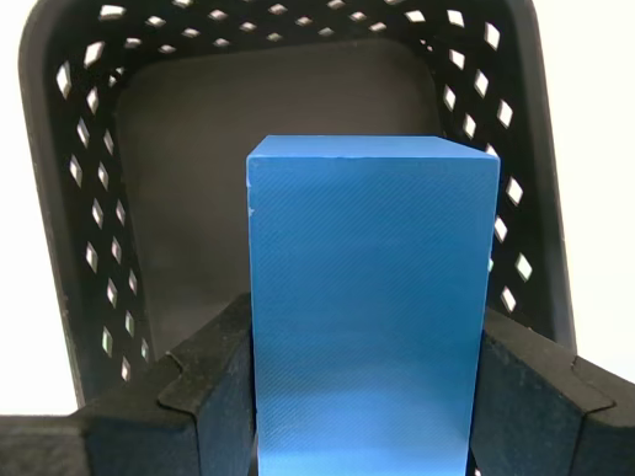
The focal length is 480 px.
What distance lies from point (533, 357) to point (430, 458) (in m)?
0.032

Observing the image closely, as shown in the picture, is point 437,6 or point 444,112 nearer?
point 437,6

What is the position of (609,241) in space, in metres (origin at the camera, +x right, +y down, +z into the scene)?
(0.123, 0.002, 0.205)

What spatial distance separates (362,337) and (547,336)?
0.281 ft

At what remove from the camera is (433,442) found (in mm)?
90

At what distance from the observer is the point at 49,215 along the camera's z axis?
118 millimetres

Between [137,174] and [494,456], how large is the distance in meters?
0.145

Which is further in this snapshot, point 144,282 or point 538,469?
point 144,282

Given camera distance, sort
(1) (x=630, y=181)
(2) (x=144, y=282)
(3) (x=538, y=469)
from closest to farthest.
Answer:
(3) (x=538, y=469)
(2) (x=144, y=282)
(1) (x=630, y=181)

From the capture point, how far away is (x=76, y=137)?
134 mm

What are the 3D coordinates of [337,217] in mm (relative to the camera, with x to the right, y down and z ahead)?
(3, -3, 77)

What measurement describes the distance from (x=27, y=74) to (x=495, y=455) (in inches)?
5.13

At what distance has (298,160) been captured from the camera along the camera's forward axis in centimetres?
7.5

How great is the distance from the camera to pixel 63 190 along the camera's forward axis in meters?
0.121

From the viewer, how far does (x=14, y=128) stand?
16.6 cm

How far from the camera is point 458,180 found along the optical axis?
3.01 inches

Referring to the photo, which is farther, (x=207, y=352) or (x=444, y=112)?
(x=444, y=112)

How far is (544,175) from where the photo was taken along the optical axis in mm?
137

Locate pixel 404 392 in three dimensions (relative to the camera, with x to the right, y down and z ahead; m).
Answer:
(0.016, 0.028, 0.087)

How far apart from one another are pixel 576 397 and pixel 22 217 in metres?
0.176

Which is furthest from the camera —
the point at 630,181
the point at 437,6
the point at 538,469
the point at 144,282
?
the point at 630,181

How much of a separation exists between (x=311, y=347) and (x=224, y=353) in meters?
0.016

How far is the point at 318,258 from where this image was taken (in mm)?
79
